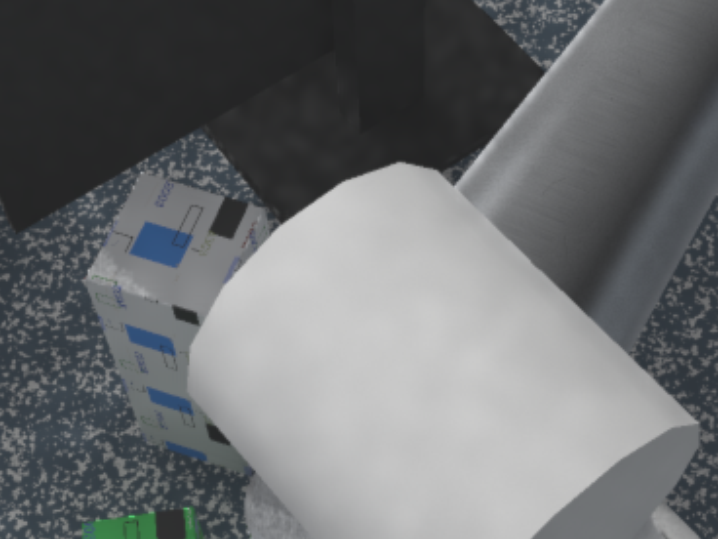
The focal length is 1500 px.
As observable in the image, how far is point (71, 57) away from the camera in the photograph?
2.754 feet

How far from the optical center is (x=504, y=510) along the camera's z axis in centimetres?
36.4

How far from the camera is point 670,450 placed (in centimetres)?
39.8

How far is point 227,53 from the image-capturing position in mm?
924

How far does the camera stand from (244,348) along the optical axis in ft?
1.326

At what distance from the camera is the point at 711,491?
2.970ft

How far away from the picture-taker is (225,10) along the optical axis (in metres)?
0.893

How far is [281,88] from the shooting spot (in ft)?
3.472
